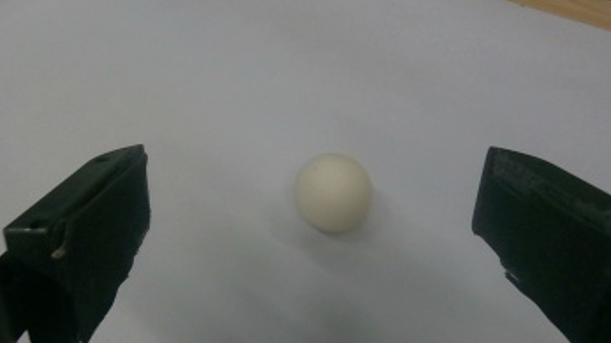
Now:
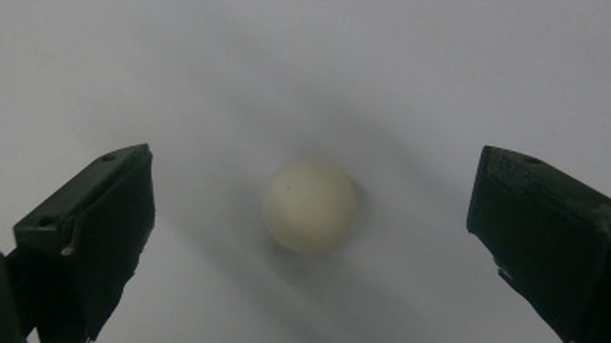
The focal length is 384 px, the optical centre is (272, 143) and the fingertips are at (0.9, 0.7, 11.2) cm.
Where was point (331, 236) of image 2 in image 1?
[348, 218]
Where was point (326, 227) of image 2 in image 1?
[344, 210]
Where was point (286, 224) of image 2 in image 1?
[310, 205]
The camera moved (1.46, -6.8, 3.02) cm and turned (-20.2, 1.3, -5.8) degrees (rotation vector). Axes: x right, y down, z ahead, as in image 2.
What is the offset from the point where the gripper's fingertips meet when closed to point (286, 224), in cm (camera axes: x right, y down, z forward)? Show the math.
Same point in image 1: (310, 205)
Lens distortion: small
Without the rotation = (310, 205) rotated by (20.2, -1.3, 5.8) degrees = (302, 72)
Disparity in y = 72 - 224 = -152 px
Pixels from centre = 72 - 143 = -71 px
Depth = (focal length * move down - pixels from centre * move ahead) / disparity = (384 * (-6.8) - (-71) * 3.02) / (-152) = (-2611.2 - (-214.42)) / (-152) = -2396.78 / (-152) = 15.8 cm
Right of the camera = (x - centre x) * depth / focal length = (286 - 272) * 15.8 / 384 = 0.6 cm
Down from the camera = (y - centre y) * depth / focal length = (224 - 143) * 15.8 / 384 = 3.3 cm
From the fingertips = (right, down, depth) - fingertips = (0.6, 3.3, 15.8) - (0.9, 0.7, 11.2) = (-0.3, 2.6, 4.6) cm
Between the fingers? no
